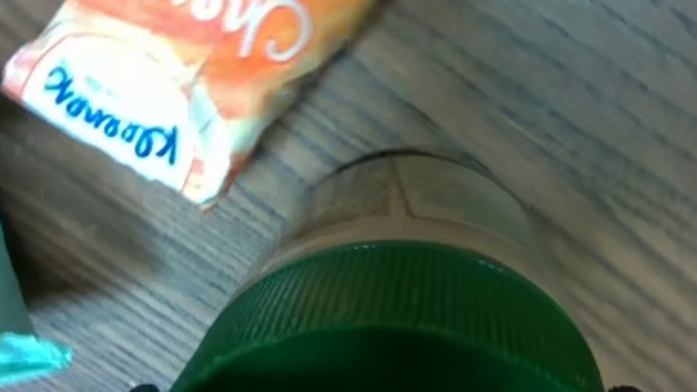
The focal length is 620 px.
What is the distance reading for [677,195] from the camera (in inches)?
5.57

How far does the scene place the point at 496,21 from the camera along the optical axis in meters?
0.14

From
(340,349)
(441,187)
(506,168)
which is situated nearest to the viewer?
(340,349)

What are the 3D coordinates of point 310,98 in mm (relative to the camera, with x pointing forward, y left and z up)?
(147, 9, 23)

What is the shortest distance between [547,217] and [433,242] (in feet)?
0.24

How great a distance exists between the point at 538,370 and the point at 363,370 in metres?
0.02

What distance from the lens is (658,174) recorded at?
141 mm

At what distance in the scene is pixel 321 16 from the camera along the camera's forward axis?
115 mm

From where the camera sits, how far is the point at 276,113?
12.5 centimetres

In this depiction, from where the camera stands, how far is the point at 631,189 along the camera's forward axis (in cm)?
14.2

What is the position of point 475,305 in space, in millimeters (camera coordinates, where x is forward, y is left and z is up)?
(72, -15, -13)

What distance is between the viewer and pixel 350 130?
5.81 inches

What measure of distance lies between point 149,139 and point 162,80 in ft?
0.04

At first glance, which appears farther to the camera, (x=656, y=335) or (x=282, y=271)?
(x=656, y=335)

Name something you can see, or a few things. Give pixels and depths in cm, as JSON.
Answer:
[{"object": "green-capped bottle", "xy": [392, 370], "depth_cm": 6.8}]

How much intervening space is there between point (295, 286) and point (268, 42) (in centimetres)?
5.5

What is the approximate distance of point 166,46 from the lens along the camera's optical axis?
0.11 m

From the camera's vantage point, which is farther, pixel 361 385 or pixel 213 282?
pixel 213 282
